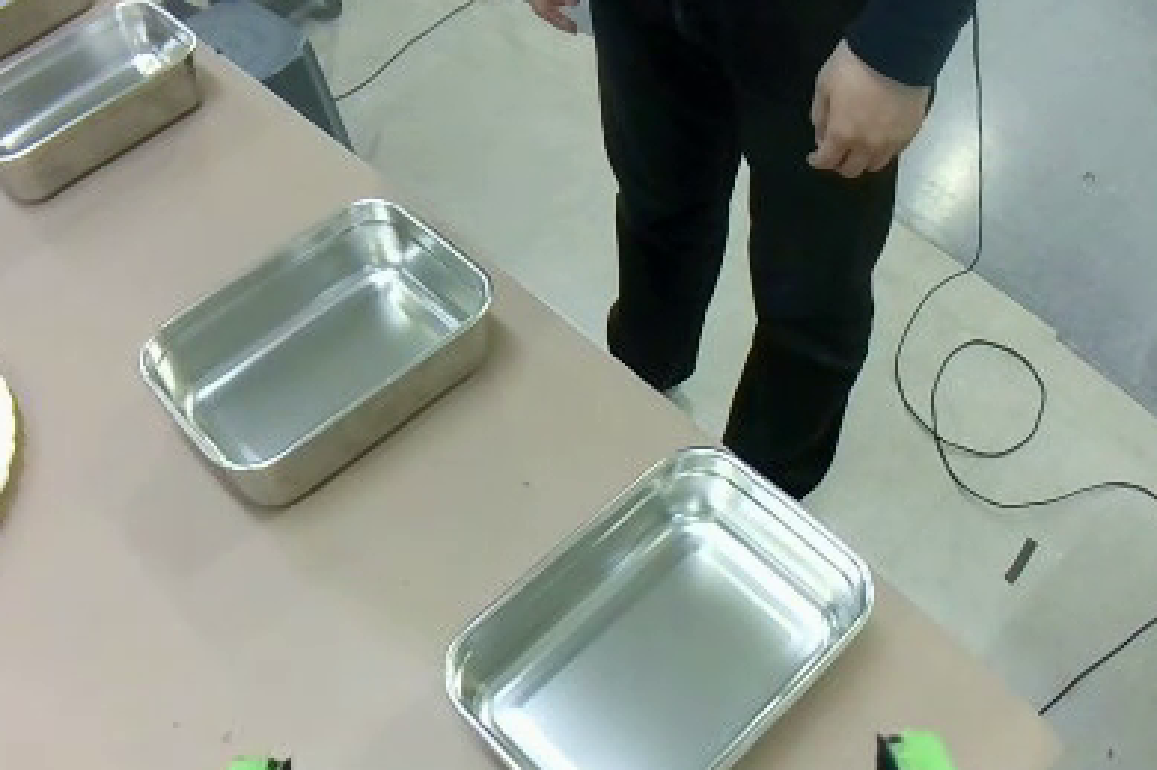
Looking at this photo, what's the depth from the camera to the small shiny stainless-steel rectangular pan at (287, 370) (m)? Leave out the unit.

0.636

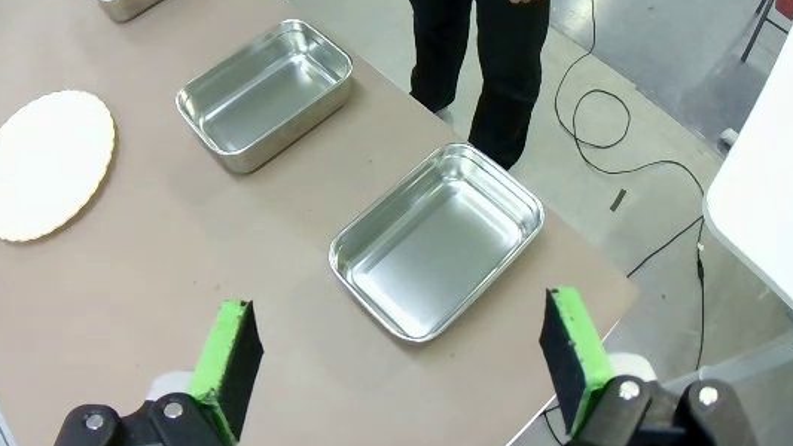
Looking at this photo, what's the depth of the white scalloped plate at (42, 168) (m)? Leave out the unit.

0.594

